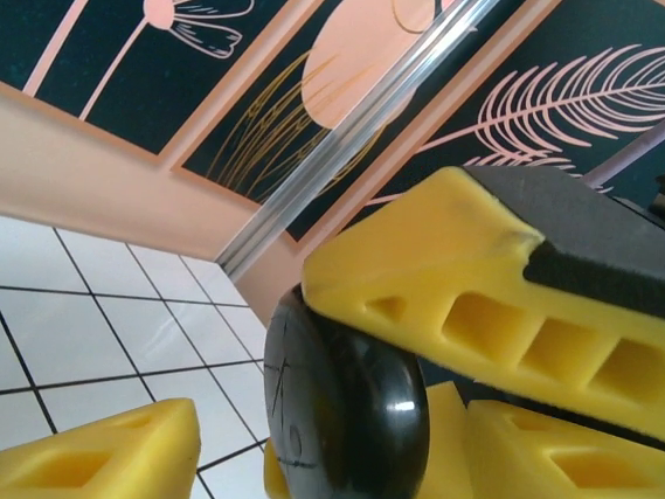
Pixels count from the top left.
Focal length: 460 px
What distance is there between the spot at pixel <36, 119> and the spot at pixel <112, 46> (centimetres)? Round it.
10 cm

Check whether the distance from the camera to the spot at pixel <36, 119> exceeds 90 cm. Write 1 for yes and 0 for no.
0

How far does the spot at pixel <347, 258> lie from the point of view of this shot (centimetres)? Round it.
8 cm

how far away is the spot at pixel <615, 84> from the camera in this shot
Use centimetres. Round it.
65 cm

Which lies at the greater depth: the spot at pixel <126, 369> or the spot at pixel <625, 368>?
the spot at pixel <126, 369>

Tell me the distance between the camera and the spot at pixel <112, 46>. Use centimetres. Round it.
43 cm

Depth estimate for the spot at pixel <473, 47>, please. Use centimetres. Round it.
73 cm

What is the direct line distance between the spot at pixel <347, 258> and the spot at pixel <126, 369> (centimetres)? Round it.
39 cm

